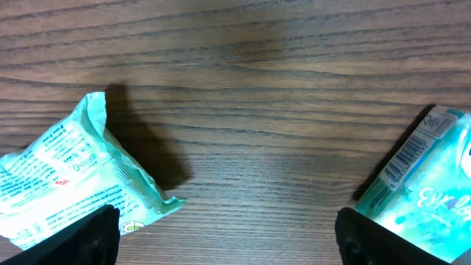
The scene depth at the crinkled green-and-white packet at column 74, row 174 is 12.2 centimetres.
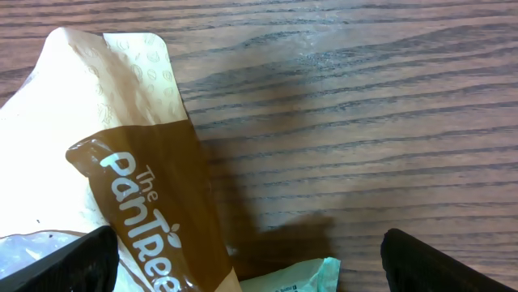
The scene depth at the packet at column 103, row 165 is 8.8 centimetres.
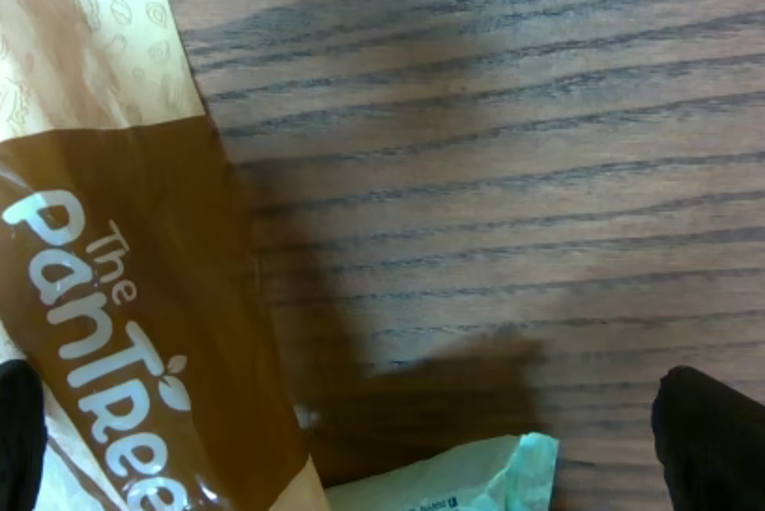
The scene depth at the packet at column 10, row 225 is 9.0 centimetres.
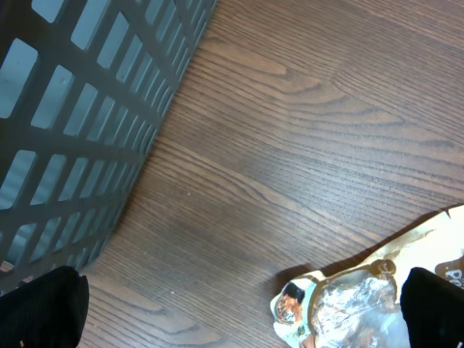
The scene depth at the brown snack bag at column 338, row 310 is 30.1 centimetres.
